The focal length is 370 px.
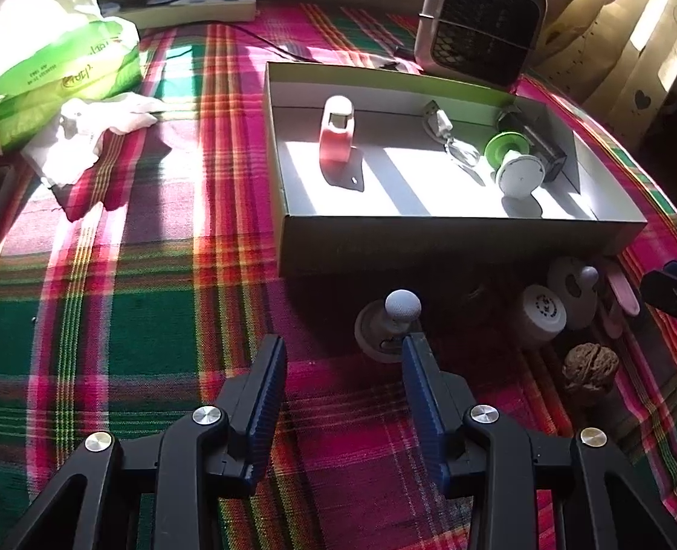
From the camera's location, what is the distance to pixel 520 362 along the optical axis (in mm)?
155

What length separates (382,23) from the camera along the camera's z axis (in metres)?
0.440

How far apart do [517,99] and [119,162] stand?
30.2 cm

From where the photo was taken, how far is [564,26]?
0.487 metres

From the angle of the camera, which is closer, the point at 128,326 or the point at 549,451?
the point at 549,451

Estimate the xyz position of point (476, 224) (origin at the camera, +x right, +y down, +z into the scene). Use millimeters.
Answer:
(59, -21, 149)

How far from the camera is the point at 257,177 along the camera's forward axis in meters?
0.193

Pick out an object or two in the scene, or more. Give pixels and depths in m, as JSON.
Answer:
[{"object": "small white jar", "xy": [543, 315], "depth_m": 0.150}, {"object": "pink clip", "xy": [338, 134], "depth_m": 0.194}, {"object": "small grey heater", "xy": [483, 19], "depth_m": 0.268}, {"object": "walnut", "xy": [589, 370], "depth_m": 0.131}, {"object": "green-and-white suction cup", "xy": [516, 161], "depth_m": 0.201}, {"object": "shallow white box", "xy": [434, 234], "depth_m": 0.149}]

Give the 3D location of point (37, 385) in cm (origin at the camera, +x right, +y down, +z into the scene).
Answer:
(-12.0, 4.7, 10.8)

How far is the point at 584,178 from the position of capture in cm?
24.2

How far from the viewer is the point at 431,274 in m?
0.174

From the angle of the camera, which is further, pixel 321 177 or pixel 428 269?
pixel 321 177

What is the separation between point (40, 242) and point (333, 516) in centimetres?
18.0

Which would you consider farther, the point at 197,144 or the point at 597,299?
the point at 197,144

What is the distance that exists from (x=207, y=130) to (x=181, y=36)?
0.201 metres

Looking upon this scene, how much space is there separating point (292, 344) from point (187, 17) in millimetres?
403

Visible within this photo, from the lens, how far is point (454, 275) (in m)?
0.149

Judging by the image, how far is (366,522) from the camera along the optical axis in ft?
0.352
